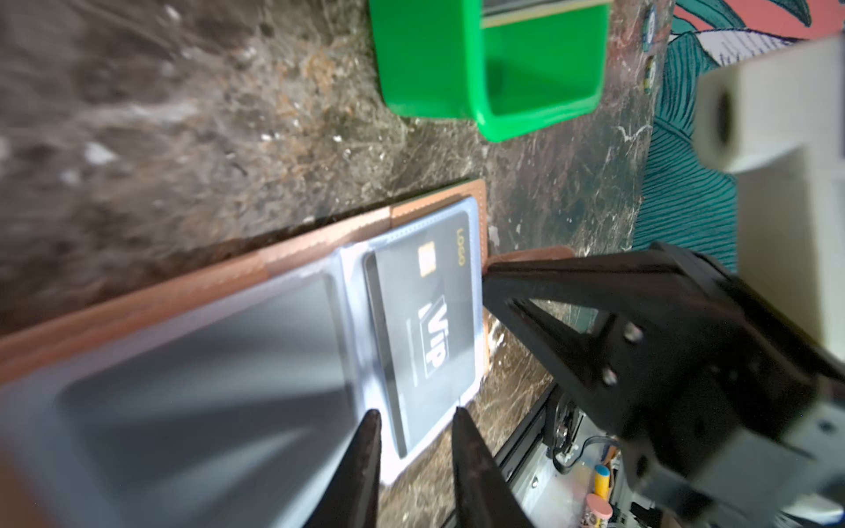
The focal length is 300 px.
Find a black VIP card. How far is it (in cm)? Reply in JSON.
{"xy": [418, 270], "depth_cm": 10.8}
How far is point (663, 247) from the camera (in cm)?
14.0
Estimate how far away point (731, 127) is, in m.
0.092
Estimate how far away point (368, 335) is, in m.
0.096
